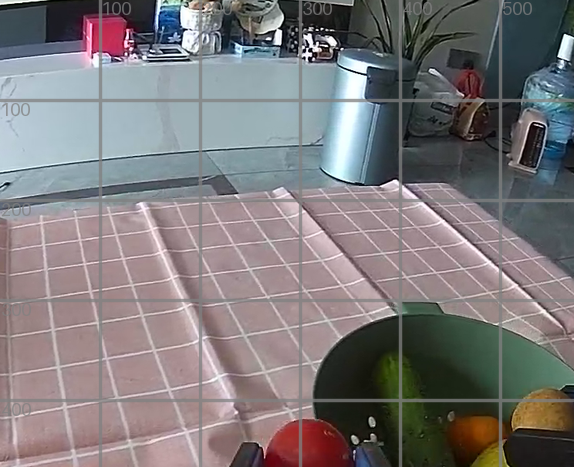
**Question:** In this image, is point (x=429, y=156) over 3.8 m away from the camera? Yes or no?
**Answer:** no

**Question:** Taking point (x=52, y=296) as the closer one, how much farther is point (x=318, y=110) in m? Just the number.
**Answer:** 1.533

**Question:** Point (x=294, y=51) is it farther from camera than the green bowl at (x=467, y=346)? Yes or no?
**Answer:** yes

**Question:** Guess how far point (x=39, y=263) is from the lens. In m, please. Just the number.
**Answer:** 0.524

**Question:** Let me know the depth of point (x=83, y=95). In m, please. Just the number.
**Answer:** 1.634

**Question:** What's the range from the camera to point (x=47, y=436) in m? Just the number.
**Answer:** 0.345

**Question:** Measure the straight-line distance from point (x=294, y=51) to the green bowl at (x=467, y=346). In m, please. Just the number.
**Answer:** 1.762

